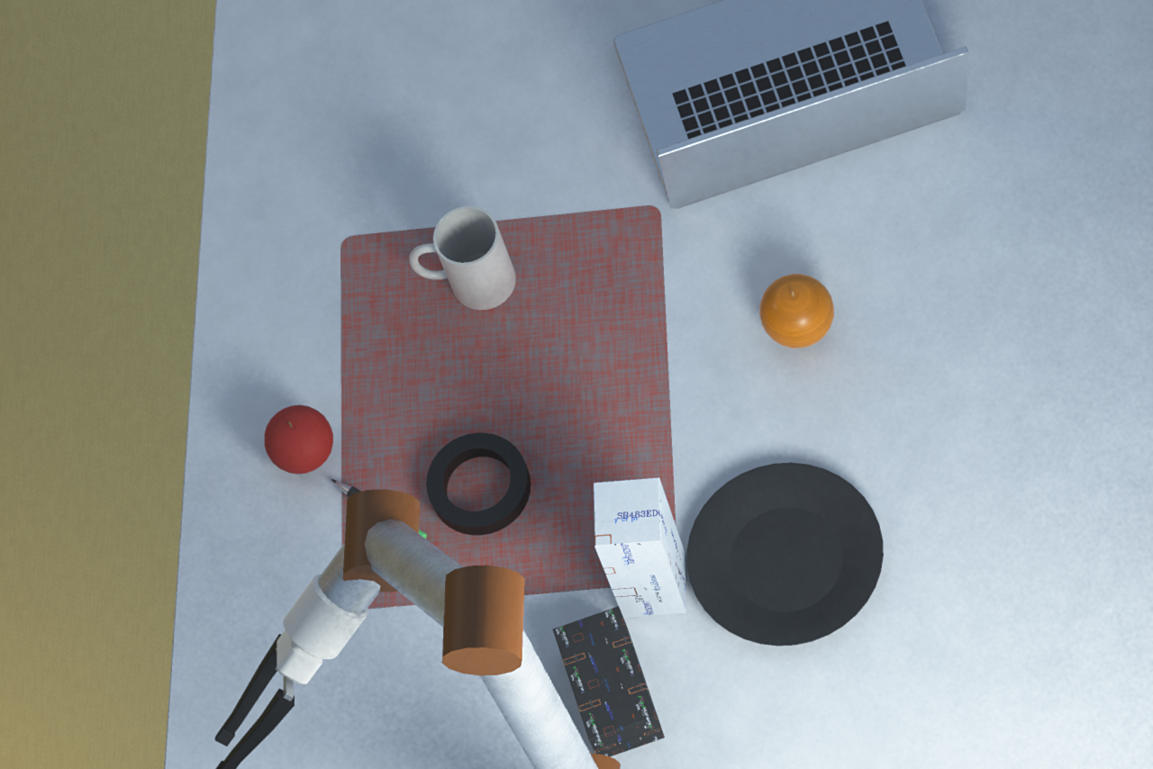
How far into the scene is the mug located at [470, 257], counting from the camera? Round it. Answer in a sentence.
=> In this image, the depth of the mug located at [470, 257] is roughly 4.1 m.
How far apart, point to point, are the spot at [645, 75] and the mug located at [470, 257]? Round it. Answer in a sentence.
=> The 3D distance between the spot at [645, 75] and the mug located at [470, 257] comes to 0.3 m.
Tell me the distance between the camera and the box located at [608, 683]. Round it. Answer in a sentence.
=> The box located at [608, 683] sits 3.8 m from the camera.
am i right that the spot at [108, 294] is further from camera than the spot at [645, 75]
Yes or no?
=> yes
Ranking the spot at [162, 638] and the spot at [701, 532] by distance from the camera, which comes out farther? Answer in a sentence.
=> Between the spot at [162, 638] and the spot at [701, 532], the object deeper in the scene is the spot at [162, 638].
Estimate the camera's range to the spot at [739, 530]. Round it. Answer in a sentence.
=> The camera's distance to the spot at [739, 530] comes out to 3.9 m.
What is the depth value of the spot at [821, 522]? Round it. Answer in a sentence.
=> From the lens, the spot at [821, 522] is about 3.9 m away.
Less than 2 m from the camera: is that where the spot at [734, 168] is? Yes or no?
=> no
